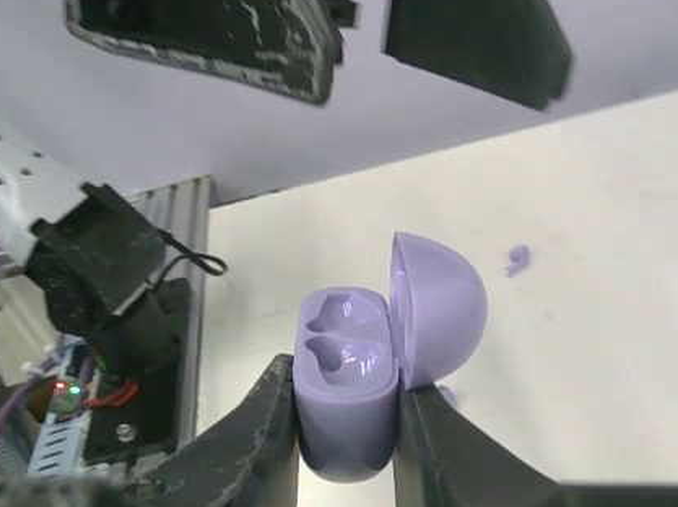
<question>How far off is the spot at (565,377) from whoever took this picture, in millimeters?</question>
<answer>416</answer>
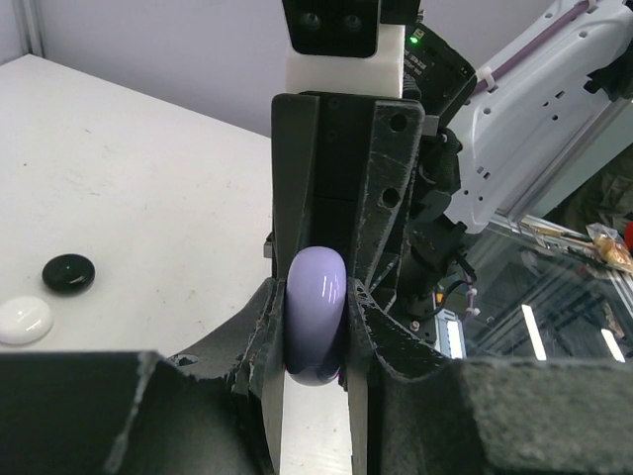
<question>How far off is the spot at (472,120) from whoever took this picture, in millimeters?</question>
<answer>332</answer>
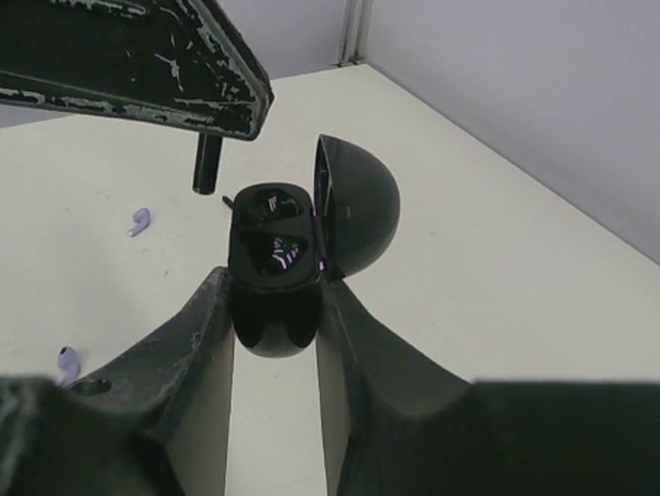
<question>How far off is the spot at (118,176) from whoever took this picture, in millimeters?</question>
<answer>557</answer>
